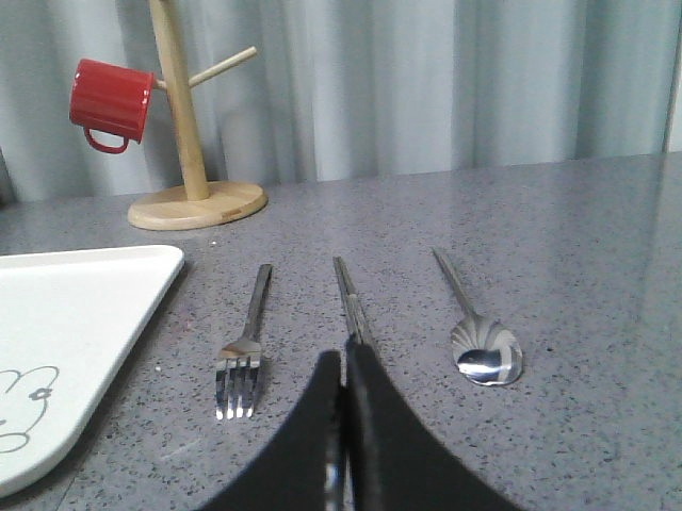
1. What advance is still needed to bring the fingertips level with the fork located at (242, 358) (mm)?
152 millimeters.
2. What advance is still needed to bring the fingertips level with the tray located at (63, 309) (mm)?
242 millimeters.
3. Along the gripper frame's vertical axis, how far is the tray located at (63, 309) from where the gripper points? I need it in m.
Down: 0.108 meters.
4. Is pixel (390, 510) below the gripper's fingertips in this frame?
Yes.
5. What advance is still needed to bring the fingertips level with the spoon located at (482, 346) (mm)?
164 millimeters.
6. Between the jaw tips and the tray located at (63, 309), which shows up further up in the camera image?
The tray located at (63, 309).
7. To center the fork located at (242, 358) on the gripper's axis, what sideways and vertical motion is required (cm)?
Left: 5.7 centimeters, down: 9.1 centimeters.
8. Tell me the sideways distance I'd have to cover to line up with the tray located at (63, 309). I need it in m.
Left: 0.203 meters.
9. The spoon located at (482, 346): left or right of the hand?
Right.
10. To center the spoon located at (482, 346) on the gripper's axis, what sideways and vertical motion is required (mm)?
Right: 79 millimeters, down: 90 millimeters.
